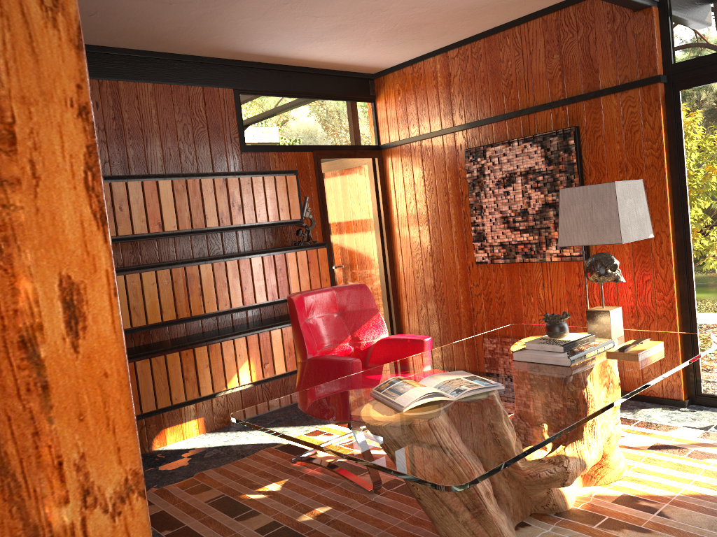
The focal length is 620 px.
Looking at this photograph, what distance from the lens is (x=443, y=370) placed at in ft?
8.84

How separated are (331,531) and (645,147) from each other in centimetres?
281

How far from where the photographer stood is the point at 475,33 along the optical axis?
4453 mm

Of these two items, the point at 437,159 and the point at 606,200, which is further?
the point at 437,159

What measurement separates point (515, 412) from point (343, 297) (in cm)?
178

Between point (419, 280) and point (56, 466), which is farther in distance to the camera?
point (419, 280)

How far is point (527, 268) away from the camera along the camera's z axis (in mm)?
4436

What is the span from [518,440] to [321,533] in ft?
4.11

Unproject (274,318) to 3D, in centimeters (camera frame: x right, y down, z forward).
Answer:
(-62, 37, 456)

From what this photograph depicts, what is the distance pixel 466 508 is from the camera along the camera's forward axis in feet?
7.23

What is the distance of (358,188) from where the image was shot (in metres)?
5.56

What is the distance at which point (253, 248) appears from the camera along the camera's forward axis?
4542 mm

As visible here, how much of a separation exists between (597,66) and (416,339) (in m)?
2.08

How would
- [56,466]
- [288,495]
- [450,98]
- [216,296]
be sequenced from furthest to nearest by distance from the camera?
1. [450,98]
2. [216,296]
3. [288,495]
4. [56,466]

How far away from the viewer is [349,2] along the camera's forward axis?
3.57 metres

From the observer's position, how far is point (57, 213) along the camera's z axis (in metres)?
0.46

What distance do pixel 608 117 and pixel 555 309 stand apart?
1314 millimetres

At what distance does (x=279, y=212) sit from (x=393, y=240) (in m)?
1.41

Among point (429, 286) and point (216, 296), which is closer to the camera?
point (216, 296)

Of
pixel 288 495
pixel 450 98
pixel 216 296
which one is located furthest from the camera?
pixel 450 98

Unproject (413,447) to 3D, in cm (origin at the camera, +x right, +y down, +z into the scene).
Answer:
(16, 52, 182)

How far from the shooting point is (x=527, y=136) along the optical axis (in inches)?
167

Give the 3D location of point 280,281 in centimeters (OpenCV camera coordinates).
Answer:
(-54, 9, 431)
